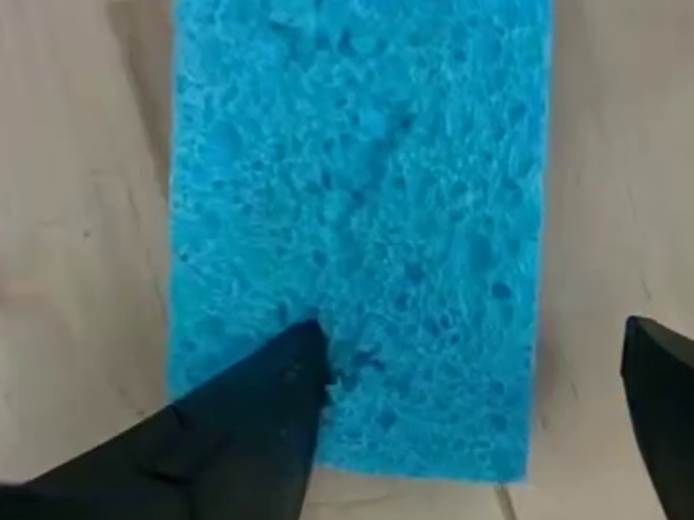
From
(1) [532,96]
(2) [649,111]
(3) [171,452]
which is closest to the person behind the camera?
(3) [171,452]

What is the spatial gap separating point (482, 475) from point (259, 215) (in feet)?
0.193

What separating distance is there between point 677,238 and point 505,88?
0.173 ft

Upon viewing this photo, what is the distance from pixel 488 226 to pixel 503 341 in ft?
0.064

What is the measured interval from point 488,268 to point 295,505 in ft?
0.156

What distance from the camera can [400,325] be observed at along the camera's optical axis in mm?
106

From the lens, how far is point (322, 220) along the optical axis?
107 millimetres

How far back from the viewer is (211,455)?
6.6 cm

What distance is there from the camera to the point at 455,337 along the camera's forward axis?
4.12 inches

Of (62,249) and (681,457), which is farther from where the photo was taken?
(62,249)

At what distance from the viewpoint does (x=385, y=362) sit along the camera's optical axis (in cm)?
10.7

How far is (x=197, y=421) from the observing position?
0.073m

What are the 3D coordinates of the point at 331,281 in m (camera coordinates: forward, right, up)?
(0.107, -0.002, -0.004)

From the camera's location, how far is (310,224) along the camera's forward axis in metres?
0.107

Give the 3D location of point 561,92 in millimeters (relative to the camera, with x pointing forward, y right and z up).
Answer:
(122, 44, 34)

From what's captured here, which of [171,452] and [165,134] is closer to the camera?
[171,452]

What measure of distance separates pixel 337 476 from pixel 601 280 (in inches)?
2.68

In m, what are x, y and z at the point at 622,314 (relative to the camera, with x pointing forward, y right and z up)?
(0.124, 0.057, -0.011)

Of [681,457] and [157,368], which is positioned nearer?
[681,457]

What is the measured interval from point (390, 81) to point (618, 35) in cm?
5.3

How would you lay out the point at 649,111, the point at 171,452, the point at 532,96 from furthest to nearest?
the point at 649,111 → the point at 532,96 → the point at 171,452

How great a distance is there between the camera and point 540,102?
0.330 ft

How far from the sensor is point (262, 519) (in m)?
0.079
